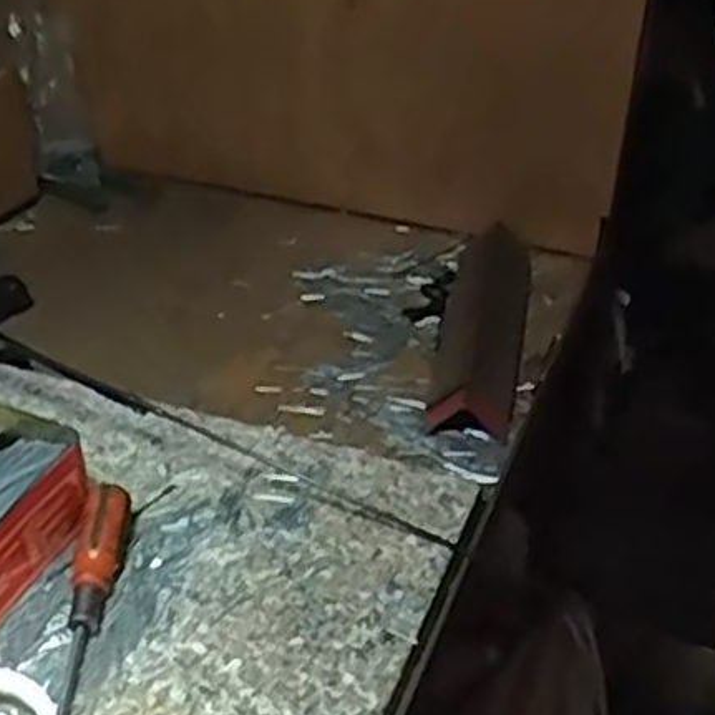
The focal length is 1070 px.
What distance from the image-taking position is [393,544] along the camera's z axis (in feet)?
1.763

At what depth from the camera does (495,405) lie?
660mm

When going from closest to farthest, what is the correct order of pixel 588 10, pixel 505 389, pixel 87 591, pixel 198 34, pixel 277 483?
pixel 87 591 < pixel 277 483 < pixel 505 389 < pixel 588 10 < pixel 198 34

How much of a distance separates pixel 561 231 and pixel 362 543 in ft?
1.288

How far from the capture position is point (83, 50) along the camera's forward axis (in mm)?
904

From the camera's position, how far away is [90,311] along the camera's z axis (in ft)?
2.562

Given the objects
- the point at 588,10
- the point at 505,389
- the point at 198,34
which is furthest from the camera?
the point at 198,34

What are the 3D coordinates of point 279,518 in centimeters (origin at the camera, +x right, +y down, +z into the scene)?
(-4.1, 8.4, 55.4)

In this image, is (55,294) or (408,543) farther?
(55,294)

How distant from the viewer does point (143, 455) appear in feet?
1.966

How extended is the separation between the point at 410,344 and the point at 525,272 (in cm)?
14.0

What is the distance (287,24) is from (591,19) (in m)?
0.232

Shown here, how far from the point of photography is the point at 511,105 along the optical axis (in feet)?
2.689

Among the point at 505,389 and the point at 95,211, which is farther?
the point at 95,211

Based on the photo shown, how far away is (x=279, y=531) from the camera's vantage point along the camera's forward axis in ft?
1.790

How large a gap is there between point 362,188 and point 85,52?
248 millimetres

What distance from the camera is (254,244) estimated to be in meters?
0.867

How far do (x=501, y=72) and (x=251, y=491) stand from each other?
1.343 ft

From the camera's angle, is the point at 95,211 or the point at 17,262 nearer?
the point at 17,262

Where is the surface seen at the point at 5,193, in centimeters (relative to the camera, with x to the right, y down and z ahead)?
(-28.4, -13.1, 89.5)

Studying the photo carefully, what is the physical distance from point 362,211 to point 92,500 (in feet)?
1.481

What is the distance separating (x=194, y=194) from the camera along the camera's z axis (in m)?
0.934

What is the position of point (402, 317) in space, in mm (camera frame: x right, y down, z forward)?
(32, -28, 767)
